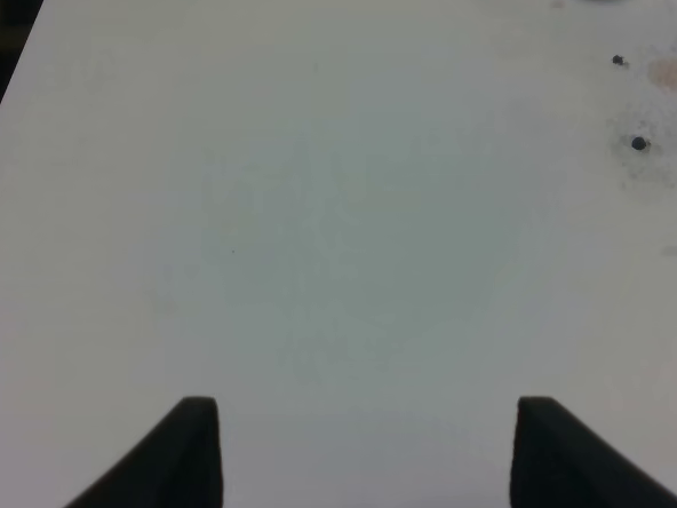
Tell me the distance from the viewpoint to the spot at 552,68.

47.8cm.

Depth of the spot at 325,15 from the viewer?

52.3cm.

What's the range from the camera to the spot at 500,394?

35.4cm.

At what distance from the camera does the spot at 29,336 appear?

39.1cm.

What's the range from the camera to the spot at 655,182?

42.0cm.

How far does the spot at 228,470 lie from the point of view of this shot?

34.2cm.

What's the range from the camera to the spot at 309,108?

47.3cm.

